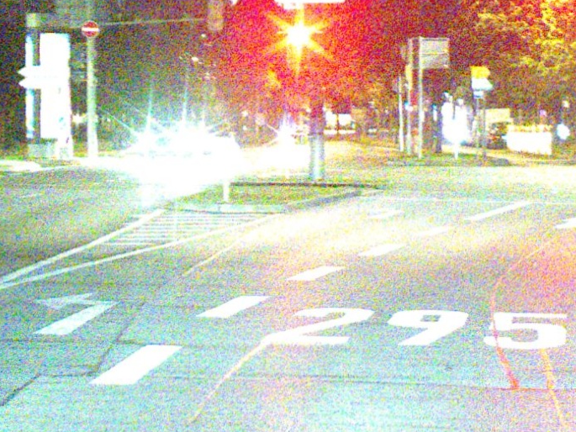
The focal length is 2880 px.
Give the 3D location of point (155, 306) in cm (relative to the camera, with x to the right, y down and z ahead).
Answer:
(-109, 74, 2364)

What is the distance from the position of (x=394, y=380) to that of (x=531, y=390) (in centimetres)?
86

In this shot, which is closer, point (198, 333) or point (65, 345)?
point (65, 345)

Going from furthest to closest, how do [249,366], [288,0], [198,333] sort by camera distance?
[288,0]
[198,333]
[249,366]

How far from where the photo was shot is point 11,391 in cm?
1627

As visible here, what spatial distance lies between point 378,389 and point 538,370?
2.01m

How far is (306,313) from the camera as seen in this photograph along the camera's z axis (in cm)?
2367

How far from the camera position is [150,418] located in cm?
1497

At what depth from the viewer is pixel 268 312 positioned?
77.6 ft

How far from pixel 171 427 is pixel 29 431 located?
2.40ft

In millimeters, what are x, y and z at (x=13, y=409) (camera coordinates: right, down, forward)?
(-1454, 1022, 15265)

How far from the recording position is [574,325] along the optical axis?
22.7m

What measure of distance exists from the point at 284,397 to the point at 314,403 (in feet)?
1.19

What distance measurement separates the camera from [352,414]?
1549cm

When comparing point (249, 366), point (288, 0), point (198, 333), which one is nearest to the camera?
point (249, 366)

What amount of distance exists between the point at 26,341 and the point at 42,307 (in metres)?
3.57

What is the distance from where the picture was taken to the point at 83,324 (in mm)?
21315

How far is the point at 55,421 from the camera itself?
14.7 metres

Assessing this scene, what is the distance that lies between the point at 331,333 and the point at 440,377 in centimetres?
345

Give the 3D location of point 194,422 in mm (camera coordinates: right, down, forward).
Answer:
(-484, 1064, 14950)

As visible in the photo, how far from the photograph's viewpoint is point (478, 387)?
684 inches
